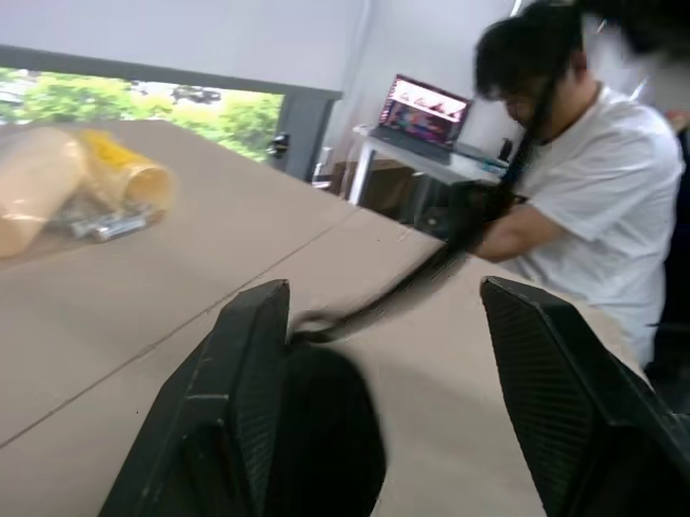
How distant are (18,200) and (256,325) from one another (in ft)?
0.94

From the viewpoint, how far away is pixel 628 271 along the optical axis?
84.6cm

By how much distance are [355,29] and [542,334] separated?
1413 millimetres

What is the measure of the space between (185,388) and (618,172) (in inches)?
37.31

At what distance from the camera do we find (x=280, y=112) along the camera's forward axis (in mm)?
1406

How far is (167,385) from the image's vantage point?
0.07m

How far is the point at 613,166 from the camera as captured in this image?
2.659 feet

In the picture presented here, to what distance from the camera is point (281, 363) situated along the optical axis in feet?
0.29

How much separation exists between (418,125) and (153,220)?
1.21 m

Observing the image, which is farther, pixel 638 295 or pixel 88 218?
pixel 638 295

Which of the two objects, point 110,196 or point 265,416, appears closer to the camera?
point 265,416

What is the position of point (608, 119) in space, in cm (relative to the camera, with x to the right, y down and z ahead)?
(52.2, -28.0, 82.8)

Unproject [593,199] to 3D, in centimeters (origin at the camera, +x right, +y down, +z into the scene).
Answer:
(48.9, -11.9, 82.6)

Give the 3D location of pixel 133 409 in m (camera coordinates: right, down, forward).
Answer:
(-0.111, 0.079, 0.220)

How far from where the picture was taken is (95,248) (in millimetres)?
327

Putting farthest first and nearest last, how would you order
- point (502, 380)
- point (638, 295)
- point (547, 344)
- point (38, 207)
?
point (638, 295), point (38, 207), point (502, 380), point (547, 344)

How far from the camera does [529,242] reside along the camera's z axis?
0.87m

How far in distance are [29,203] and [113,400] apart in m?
0.16

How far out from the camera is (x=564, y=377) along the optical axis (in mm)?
67

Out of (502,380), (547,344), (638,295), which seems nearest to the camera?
(547,344)

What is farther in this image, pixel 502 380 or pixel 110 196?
pixel 110 196

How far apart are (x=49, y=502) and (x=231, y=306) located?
0.16 m

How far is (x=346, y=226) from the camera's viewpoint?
526 mm
